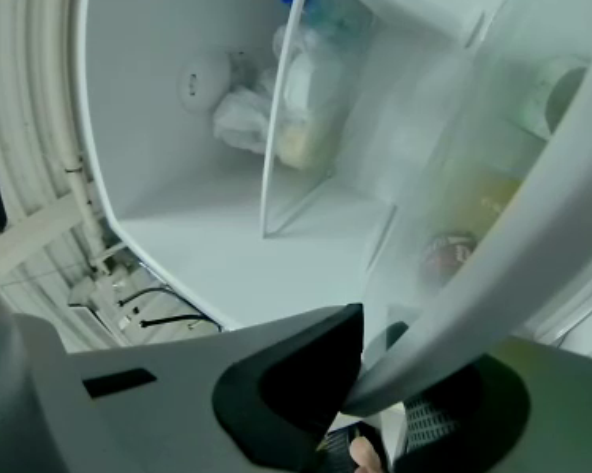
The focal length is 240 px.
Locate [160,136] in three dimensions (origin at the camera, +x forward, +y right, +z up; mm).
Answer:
(393, -242, 157)

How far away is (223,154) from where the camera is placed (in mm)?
530

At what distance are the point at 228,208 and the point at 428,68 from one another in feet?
1.574

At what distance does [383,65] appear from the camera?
0.385 meters

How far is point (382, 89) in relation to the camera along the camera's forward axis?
0.416 meters

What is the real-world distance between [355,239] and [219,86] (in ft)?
1.279

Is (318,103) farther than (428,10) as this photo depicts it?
Yes

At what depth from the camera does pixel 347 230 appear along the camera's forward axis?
476mm

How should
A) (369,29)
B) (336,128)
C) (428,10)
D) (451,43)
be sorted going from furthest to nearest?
(336,128), (369,29), (451,43), (428,10)

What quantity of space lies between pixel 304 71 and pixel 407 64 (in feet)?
0.788

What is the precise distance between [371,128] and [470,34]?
29.5 centimetres

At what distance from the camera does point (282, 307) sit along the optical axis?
353 mm

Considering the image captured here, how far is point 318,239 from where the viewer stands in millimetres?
450

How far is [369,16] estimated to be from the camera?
1.010ft

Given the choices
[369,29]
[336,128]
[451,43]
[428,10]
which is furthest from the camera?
[336,128]

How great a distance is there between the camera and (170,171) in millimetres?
450

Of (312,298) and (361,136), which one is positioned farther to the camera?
(361,136)

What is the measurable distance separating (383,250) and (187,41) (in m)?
0.500

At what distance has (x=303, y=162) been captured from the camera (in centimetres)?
44.3

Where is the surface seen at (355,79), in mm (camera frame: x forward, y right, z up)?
(423, 108, 327)

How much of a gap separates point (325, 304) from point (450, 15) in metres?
0.440

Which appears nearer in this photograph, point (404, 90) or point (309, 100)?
point (309, 100)

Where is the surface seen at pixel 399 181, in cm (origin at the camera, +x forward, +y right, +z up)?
(51.2, 23.8, 12.6)
